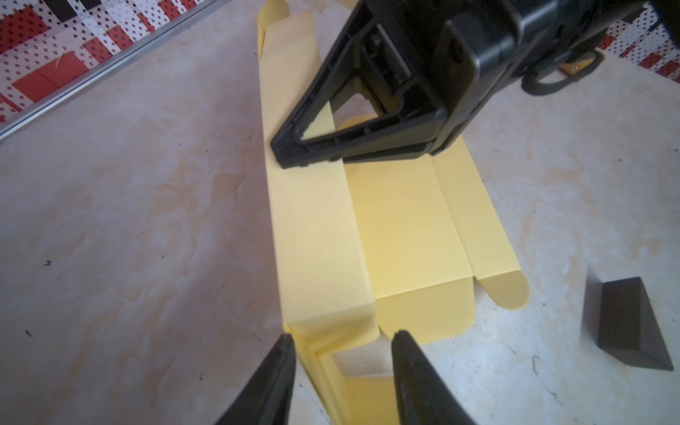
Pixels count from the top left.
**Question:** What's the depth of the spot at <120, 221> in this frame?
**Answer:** 20.8 cm

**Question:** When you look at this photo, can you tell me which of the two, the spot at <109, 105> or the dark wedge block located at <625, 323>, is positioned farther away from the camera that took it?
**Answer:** The spot at <109, 105>

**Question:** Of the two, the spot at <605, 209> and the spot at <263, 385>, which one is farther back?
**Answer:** The spot at <605, 209>

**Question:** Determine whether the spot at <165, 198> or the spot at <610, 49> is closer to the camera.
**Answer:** The spot at <165, 198>

